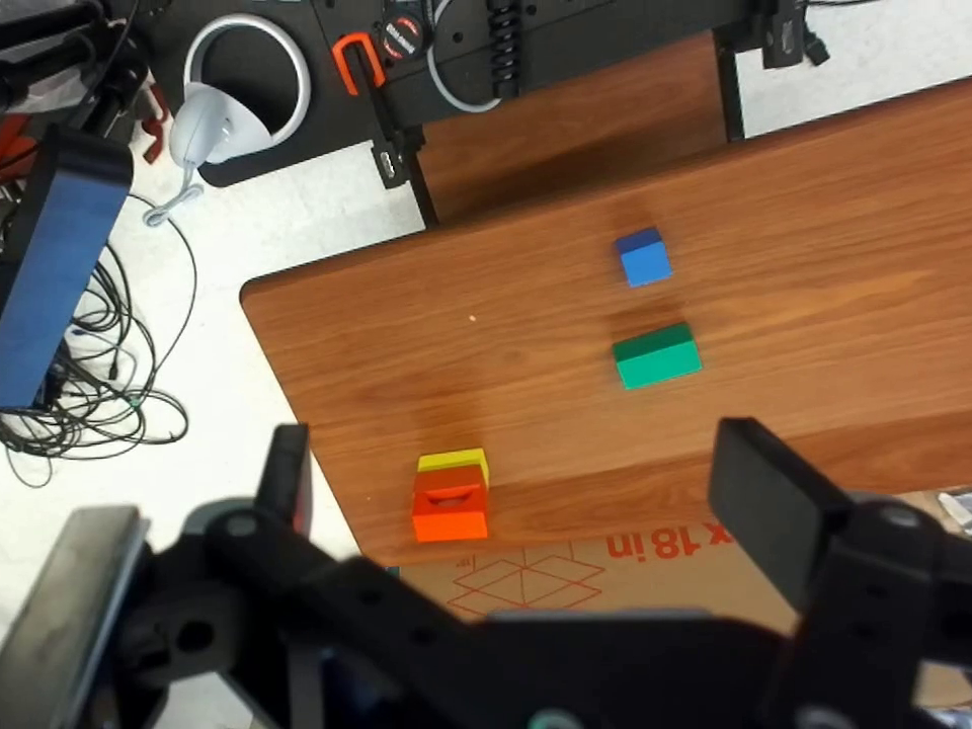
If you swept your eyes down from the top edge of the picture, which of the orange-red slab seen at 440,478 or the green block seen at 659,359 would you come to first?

the green block

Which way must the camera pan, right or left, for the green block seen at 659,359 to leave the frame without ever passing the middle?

left

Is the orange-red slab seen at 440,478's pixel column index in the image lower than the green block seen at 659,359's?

yes

